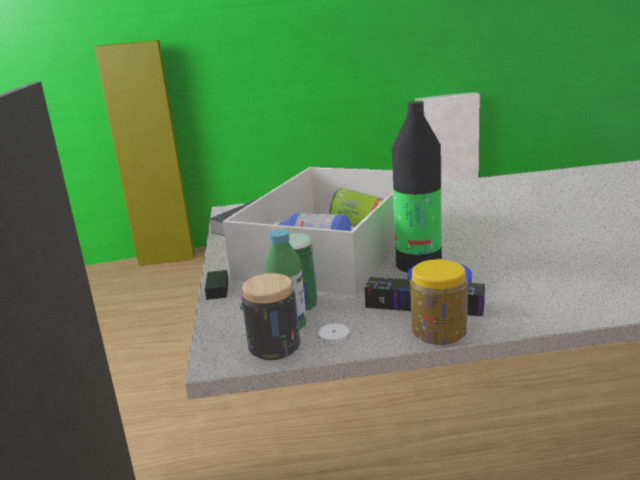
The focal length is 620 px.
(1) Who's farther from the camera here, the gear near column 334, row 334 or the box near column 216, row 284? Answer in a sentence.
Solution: Of the gear near column 334, row 334 and the box near column 216, row 284, the one sitting further away is the box.
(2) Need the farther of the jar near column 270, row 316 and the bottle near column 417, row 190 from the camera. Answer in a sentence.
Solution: Of the pair the jar near column 270, row 316 and the bottle near column 417, row 190, the one farther out is the bottle.
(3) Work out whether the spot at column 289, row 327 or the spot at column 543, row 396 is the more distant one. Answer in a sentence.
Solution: For the spot at column 289, row 327 versus the spot at column 543, row 396, the deeper object is the spot at column 543, row 396.
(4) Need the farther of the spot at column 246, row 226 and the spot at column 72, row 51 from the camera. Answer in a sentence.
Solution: Seen from the camera, of the spot at column 246, row 226 and the spot at column 72, row 51 the further one is the spot at column 72, row 51.
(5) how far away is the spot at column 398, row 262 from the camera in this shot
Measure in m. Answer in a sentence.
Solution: The range from the camera to the spot at column 398, row 262 is 1.174 metres.
